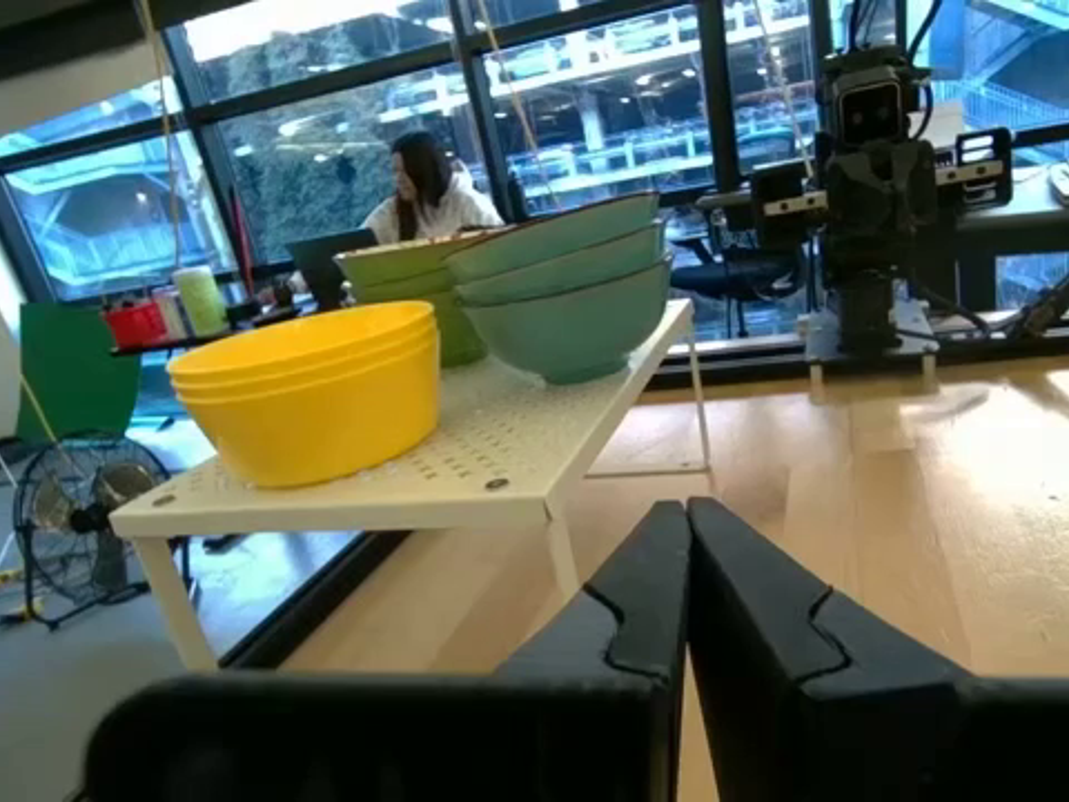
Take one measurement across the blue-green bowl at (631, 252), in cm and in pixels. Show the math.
Actual span ~ 10.1 cm
Edges: (470, 304), (665, 240)
Span in pixels = sqrt((665 - 470)**2 + (304 - 240)**2) = 205 px
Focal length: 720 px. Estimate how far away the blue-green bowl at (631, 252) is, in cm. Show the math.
Distance from the camera = focal length * actual span / span in pixels = 720 * 10.1 / 205 = 35.5 cm
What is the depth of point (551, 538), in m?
0.27
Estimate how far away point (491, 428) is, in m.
0.34
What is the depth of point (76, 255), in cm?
368.5
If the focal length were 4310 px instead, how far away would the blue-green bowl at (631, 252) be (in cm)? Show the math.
Distance from the camera = focal length * actual span / span in pixels = 4310 * 10.1 / 205 = 212.3 cm
